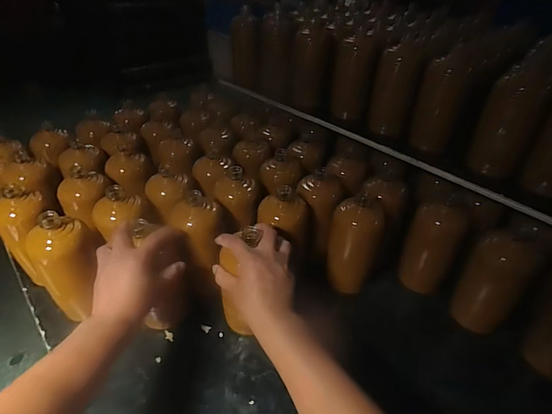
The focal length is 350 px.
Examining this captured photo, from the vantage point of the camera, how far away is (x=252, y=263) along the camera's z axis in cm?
42.0

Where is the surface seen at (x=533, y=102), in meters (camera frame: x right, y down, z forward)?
(0.401, -0.162, 0.540)

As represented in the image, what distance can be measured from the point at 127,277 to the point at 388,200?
1.401 ft

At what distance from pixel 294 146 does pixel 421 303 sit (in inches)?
15.37

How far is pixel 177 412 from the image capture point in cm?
45.8

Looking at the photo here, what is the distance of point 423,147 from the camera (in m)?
0.691

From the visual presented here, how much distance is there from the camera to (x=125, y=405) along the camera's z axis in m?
0.441

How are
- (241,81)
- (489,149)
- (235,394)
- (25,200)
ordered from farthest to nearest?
(241,81) > (489,149) > (25,200) > (235,394)

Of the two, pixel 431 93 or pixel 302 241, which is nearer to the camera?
pixel 302 241

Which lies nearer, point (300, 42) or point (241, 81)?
point (300, 42)

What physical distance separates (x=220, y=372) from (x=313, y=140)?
0.572 metres

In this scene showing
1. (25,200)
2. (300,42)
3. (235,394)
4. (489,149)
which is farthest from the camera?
(300,42)

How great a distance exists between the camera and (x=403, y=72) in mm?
668

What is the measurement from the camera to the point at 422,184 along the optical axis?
0.708 meters

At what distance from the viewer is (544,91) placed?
20.75 inches

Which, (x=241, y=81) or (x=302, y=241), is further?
(x=241, y=81)

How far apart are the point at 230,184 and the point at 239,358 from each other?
0.281 m

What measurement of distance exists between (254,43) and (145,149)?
0.421m

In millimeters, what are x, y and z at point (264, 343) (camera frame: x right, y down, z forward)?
(-12, 152, 384)

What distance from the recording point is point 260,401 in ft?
1.545

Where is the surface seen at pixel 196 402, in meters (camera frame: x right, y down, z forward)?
(-0.107, 0.264, 0.469)

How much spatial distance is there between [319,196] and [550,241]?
0.382m

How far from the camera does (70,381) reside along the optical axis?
0.993 ft
